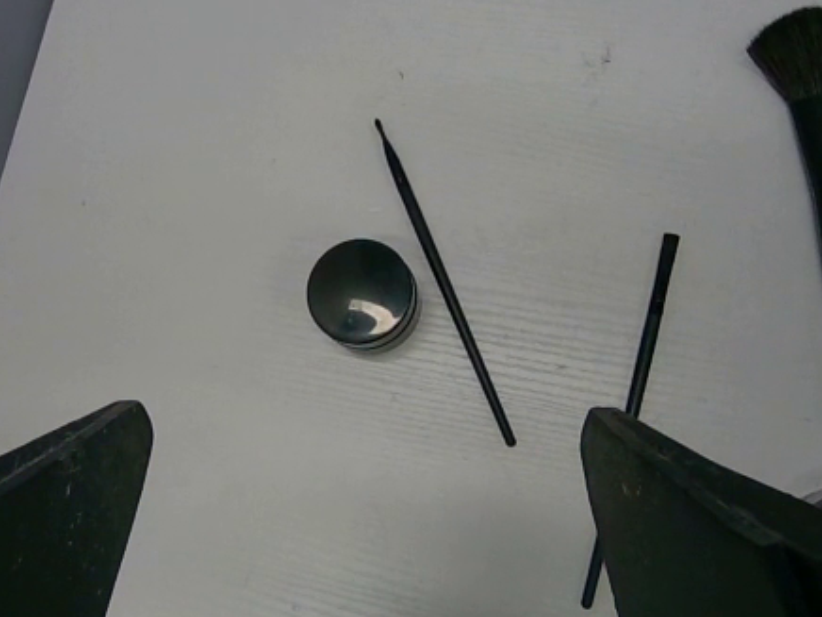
> Printed on a clear overhead transparency and flipped over, which side of the black pencil at (393, 159) would the big black brush at (800, 51) show up on, right or left?
left
> Moving leftward in the image from the big black brush at (800, 51), is the gripper heading toward or away from the black pencil at (393, 159)?
toward
> Tearing strips off a print of this image starting at its top, which of the black pencil at (393, 159) or the big black brush at (800, 51) is torn away first?
the big black brush
> Turn the image upside down: which of the big black brush at (800, 51) or the black pencil at (393, 159) would now appear lower?
the big black brush
